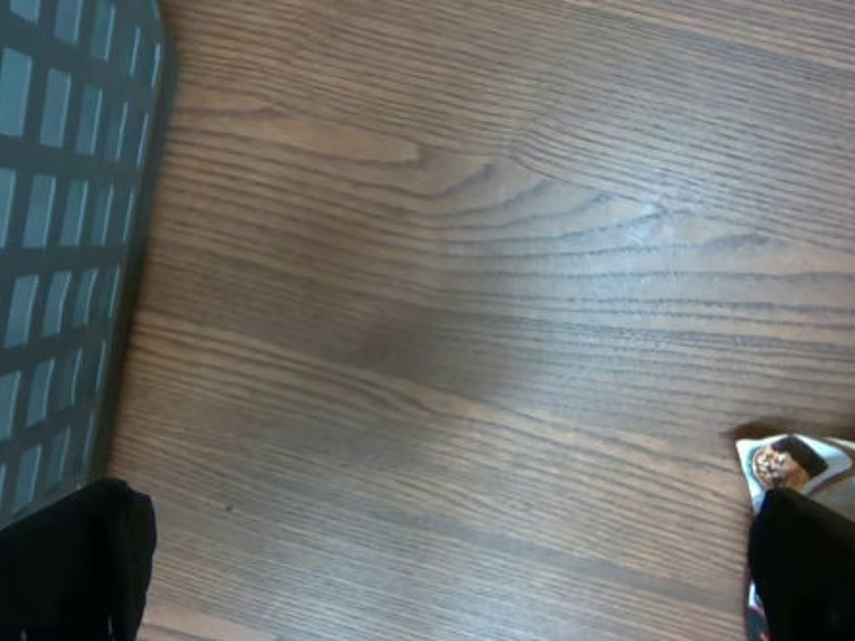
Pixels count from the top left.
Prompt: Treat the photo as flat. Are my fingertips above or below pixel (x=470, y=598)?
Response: The fingertips appear above pixel (x=470, y=598) in the photo.

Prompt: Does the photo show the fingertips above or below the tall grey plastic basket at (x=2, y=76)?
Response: In the photo, the fingertips are below the tall grey plastic basket at (x=2, y=76).

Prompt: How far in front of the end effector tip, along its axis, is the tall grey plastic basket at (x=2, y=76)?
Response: Something like 13.2 cm.

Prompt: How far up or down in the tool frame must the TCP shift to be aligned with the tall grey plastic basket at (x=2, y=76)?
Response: Shift 4.9 cm up.

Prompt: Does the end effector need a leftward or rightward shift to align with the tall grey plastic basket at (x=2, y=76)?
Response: Left for the tall grey plastic basket at (x=2, y=76).

